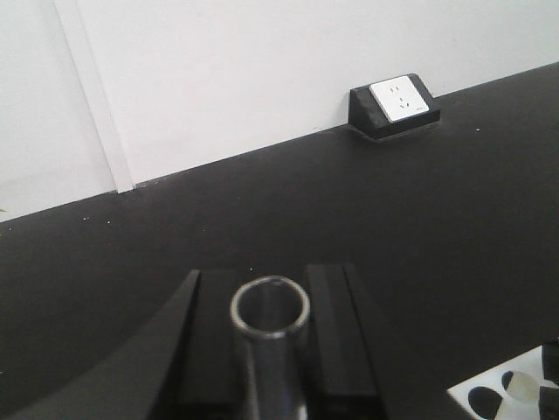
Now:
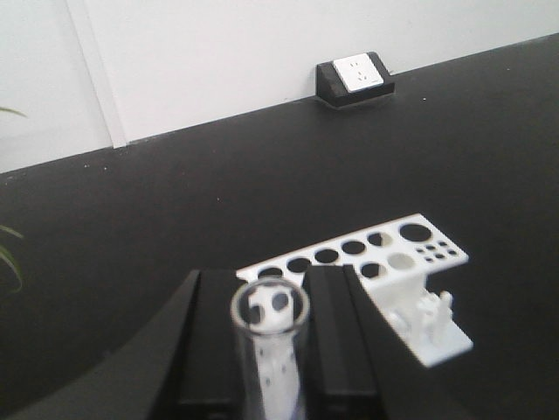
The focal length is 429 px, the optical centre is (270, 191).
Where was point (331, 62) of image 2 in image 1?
[368, 87]
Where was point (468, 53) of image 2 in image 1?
[515, 72]
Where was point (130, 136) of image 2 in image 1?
[137, 177]
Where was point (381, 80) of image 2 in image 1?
[426, 108]
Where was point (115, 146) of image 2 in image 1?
[120, 190]
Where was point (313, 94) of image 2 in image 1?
[345, 121]
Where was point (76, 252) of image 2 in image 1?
[73, 351]
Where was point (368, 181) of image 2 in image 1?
[434, 244]
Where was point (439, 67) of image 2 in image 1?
[486, 89]
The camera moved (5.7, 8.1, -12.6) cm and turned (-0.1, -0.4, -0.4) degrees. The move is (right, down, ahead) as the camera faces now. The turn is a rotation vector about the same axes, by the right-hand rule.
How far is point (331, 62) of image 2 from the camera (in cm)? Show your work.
Same point in image 1: (368, 87)
Lens distortion: small
Without the rotation = (368, 87) rotated by (0.1, 0.4, 0.4) degrees = (372, 87)
Disparity in x = 372 - 331 = 41 px
Pixels from centre = 372 - 270 = 102 px
Depth = (focal length × move right - pixels from centre × move ahead) / disparity = (429 × 5.7 - 102 × (-12.6)) / 41 = (2445.3 - (-1285.2)) / 41 = 3730.5 / 41 = 91.0 cm
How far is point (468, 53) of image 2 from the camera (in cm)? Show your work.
Same point in image 1: (515, 72)
Lens distortion: small
Without the rotation = (515, 72) rotated by (0.1, 0.4, 0.4) degrees = (520, 72)
Disparity in x = 520 - 468 = 52 px
Pixels from centre = 520 - 270 = 250 px
Depth = (focal length × move right - pixels from centre × move ahead) / disparity = (429 × 5.7 - 250 × (-12.6)) / 52 = (2445.3 - (-3150)) / 52 = 5595.3 / 52 = 107.6 cm
